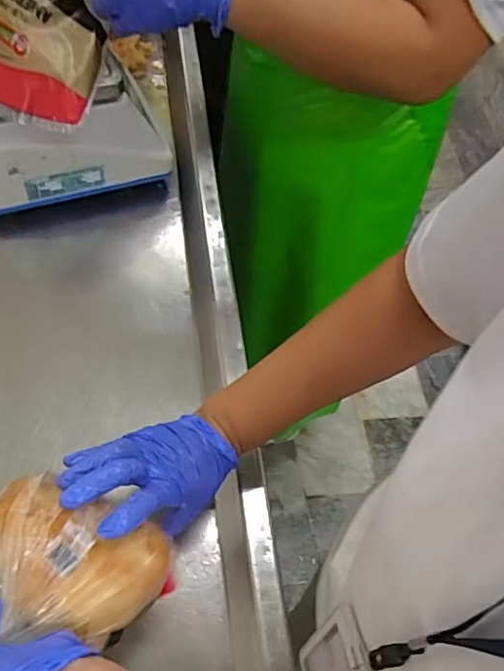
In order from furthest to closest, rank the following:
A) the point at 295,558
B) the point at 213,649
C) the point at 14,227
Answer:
the point at 295,558 > the point at 14,227 > the point at 213,649

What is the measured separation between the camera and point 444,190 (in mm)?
2008

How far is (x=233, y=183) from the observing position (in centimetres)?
92.5

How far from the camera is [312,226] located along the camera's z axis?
873 millimetres

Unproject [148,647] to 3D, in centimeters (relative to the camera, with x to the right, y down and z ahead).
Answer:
(-9.2, 27.7, 45.7)

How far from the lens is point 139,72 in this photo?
3.126 feet

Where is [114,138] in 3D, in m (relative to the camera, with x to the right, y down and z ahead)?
(-0.168, -0.231, 0.723)

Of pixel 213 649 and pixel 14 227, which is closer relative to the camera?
pixel 213 649

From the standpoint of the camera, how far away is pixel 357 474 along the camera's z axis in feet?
4.75

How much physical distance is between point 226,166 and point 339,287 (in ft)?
0.85

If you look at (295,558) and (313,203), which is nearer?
(313,203)

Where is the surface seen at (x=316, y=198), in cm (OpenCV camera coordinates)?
(8.8, -18.5, 84.1)

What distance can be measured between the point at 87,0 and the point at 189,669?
0.66 meters

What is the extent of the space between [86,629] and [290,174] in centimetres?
67.4

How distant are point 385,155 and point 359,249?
0.513 feet

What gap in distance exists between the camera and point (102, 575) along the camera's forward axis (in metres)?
0.36

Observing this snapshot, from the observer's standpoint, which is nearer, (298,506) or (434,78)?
(434,78)

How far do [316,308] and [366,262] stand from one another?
106 millimetres

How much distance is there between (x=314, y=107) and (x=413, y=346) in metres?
0.43

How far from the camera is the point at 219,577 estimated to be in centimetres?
49.9

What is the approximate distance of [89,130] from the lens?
70.1 cm

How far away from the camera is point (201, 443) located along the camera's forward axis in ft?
1.58

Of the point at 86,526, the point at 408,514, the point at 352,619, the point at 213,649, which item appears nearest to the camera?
the point at 408,514
